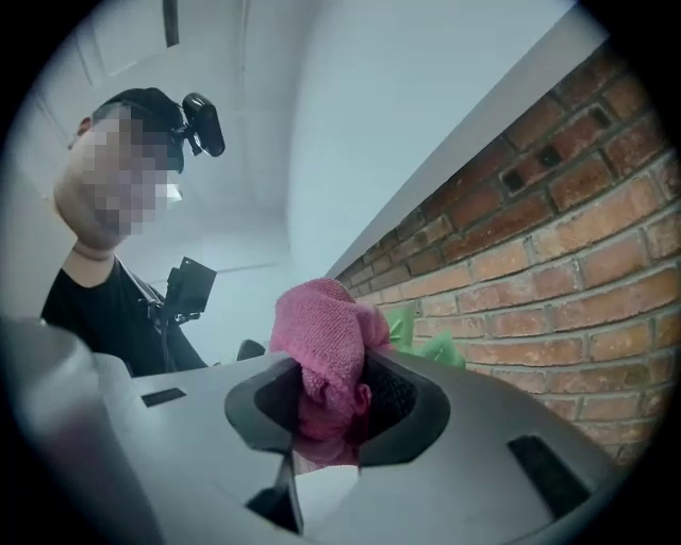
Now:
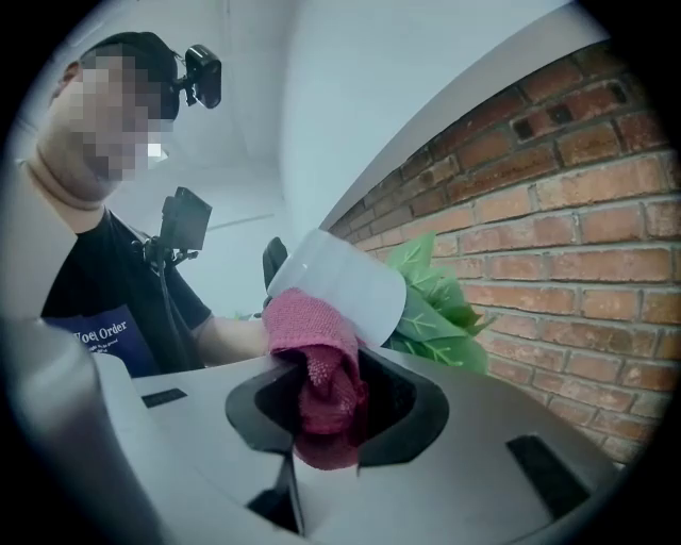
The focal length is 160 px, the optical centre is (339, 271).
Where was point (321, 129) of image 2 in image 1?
[322, 190]
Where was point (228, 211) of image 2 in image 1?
[235, 257]
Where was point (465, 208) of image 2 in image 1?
[461, 267]
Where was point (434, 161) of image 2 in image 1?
[427, 221]
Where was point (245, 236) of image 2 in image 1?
[250, 283]
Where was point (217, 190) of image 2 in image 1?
[226, 236]
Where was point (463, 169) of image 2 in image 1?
[456, 228]
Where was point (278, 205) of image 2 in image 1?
[284, 255]
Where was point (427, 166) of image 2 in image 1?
[420, 227]
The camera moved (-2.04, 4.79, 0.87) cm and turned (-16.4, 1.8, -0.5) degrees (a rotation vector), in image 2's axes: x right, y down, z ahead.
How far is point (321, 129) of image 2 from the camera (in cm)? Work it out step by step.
Match in image 1: (322, 190)
Lens distortion: too large to triangulate
Estimated depth ≈ 52.8 cm
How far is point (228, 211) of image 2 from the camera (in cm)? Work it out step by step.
Match in image 1: (235, 257)
Lens distortion: too large to triangulate
Estimated depth ≈ 213.9 cm
